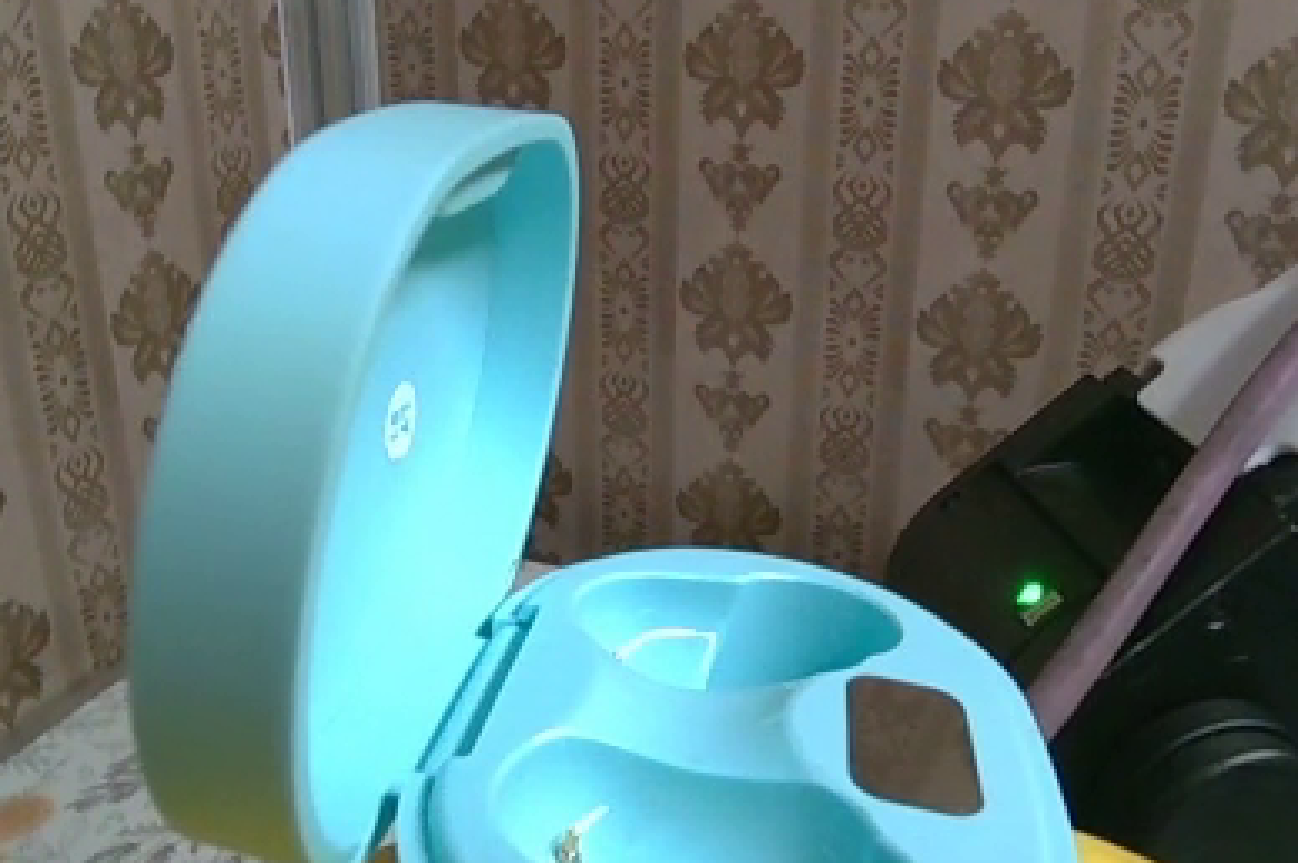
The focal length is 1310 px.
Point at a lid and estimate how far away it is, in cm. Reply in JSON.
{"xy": [396, 229], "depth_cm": 6.7}
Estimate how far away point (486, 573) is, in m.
0.103
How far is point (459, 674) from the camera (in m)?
0.094
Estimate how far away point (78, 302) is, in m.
0.655
